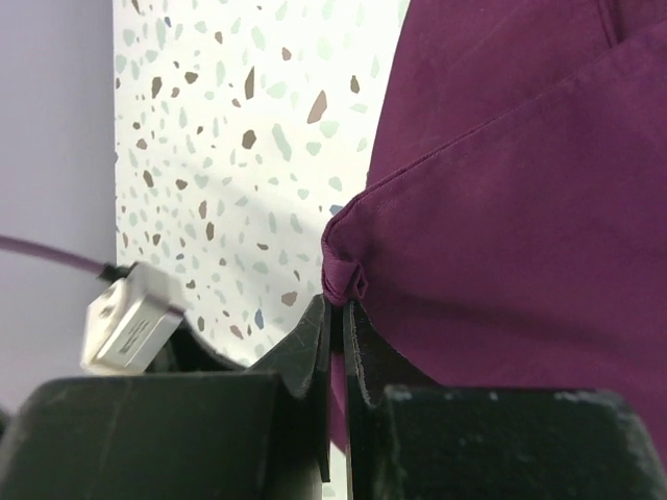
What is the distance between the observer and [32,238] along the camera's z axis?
499 millimetres

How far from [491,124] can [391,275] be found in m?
0.087

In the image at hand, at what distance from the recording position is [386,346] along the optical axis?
0.096 metres

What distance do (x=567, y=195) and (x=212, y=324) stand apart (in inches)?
14.98

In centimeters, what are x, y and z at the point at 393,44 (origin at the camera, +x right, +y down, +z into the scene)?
(3.3, -13.6, 26.1)

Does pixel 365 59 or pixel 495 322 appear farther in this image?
pixel 365 59

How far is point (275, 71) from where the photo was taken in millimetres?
320

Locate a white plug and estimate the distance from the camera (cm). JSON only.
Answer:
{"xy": [130, 324], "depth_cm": 18.6}

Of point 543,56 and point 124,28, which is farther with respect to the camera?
point 124,28

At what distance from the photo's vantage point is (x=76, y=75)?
17.97 inches

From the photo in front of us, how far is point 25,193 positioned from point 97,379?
566 millimetres

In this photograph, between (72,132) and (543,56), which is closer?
(543,56)

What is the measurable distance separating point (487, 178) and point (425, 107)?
0.195 feet

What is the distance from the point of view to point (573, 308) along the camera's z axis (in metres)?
0.203

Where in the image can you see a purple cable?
(47,253)

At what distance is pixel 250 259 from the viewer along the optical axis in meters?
0.392

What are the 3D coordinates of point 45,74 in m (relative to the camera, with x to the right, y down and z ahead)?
(-0.318, -0.196, 0.435)

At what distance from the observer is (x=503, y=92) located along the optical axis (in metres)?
0.207

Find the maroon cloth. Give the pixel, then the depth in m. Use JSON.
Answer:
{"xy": [500, 208], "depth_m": 0.199}

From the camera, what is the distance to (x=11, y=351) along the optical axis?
1.806 ft
